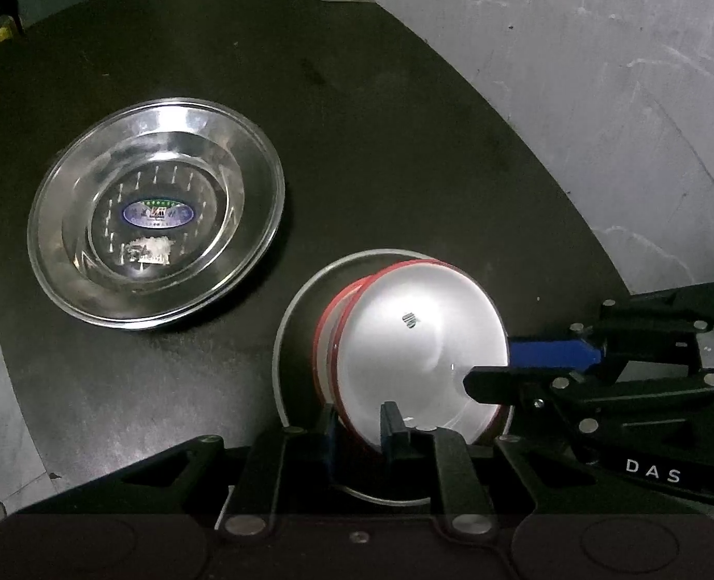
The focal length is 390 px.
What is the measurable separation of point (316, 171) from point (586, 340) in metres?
0.209

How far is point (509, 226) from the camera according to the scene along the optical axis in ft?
1.001

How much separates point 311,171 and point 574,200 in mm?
267

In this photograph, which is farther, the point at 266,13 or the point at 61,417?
the point at 266,13

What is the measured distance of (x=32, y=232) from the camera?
0.170 metres

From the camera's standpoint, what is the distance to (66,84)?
0.247 meters

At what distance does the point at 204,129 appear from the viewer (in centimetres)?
23.5

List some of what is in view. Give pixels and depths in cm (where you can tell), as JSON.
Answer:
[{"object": "steel plate", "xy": [293, 336]}, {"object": "grey wall", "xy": [614, 92], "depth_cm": 25.3}, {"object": "larger steel dish", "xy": [155, 214], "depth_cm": 22.1}, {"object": "black table", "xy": [381, 144], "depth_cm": 30.0}]

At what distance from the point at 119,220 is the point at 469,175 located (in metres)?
0.272

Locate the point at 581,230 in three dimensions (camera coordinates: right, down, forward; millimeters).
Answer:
(222, -62, 336)

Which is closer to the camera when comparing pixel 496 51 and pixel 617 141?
pixel 617 141

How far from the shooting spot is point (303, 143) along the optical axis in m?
0.280

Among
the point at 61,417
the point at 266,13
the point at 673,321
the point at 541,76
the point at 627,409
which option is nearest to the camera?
the point at 627,409

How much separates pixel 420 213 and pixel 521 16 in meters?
0.239

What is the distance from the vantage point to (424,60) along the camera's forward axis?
372mm

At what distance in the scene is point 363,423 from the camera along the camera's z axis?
0.152 metres

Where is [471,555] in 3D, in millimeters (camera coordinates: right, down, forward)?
(18, 40, 47)

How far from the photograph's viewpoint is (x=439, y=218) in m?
0.286
